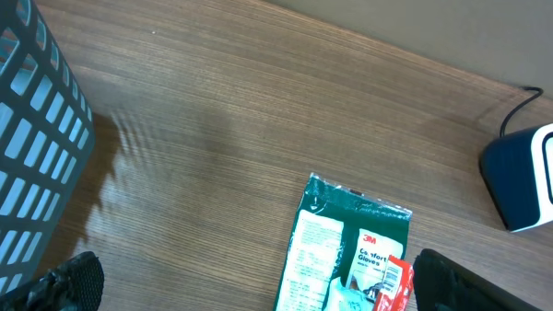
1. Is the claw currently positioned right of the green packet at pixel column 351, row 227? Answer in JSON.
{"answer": false}
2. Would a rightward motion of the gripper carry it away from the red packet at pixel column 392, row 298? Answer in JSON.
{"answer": false}
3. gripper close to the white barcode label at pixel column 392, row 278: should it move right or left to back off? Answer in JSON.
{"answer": "left"}
